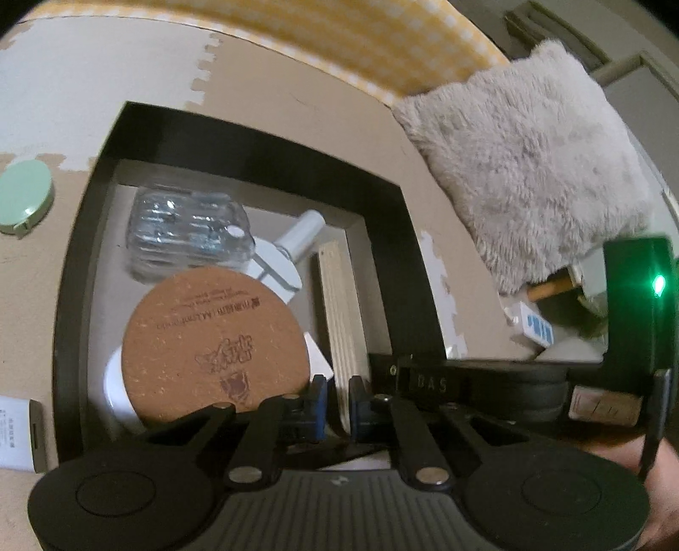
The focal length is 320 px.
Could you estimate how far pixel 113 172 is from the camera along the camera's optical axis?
0.457 feet

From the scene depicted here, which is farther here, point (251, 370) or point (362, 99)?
point (362, 99)

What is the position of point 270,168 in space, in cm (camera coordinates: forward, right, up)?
(18.5, -4.3, 9.0)

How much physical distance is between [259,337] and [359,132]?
0.326m

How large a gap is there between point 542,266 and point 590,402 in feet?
1.327

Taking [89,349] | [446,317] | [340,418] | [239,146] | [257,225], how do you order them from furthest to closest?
[446,317]
[257,225]
[340,418]
[239,146]
[89,349]

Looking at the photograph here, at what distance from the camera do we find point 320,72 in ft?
1.232

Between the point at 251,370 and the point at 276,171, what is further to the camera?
the point at 276,171

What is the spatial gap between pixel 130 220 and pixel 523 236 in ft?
1.491

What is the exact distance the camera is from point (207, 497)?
0.050 meters

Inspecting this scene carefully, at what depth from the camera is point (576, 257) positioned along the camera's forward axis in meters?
0.401

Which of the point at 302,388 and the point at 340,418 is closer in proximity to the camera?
the point at 302,388

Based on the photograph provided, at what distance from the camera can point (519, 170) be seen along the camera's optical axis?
35.8 cm

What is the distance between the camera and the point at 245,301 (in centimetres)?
15.9

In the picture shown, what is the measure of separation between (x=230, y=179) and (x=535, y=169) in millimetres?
392

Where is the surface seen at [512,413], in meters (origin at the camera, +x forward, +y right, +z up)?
(0.096, 0.061, -0.037)

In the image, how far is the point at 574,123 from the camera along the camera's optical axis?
30.0cm

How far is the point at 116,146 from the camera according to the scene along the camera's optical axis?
12.3 cm

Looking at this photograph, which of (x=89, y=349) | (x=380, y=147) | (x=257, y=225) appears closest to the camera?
(x=89, y=349)

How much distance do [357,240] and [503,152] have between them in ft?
0.952

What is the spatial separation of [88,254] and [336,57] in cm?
45.2

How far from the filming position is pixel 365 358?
21.7 cm

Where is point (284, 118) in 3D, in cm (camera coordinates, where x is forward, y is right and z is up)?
(28.5, -5.7, 19.9)
